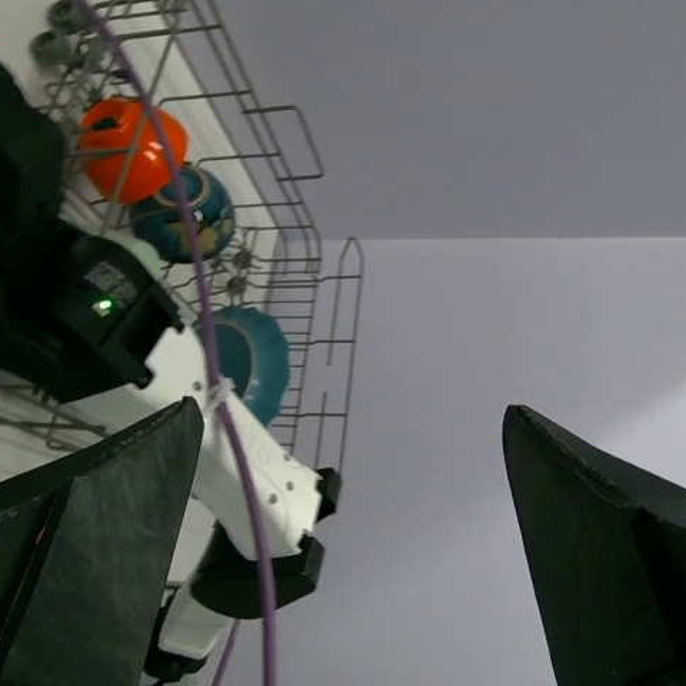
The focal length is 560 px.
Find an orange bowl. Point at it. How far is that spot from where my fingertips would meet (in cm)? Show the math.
Where the fingertips would meet: pixel (350, 412), depth ≈ 14.9 cm
Orange bowl: pixel (106, 146), depth ≈ 52.5 cm
Ahead = object depth − fingertip depth = 52.5 − 14.9 = 37.6 cm
Right of the fingertips ≈ -24.6 cm
Down from the fingertips ≈ -20.7 cm
Distance = √(ahead² + right² + down²) = √(37.6² + (-24.6)² + (-20.7)²) = 49.5 cm
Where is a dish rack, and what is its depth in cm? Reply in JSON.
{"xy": [286, 279], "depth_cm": 113.0}
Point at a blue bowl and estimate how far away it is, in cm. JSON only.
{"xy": [252, 342], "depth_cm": 64.4}
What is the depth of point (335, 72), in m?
0.811
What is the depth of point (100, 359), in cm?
28.6
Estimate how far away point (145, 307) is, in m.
0.322
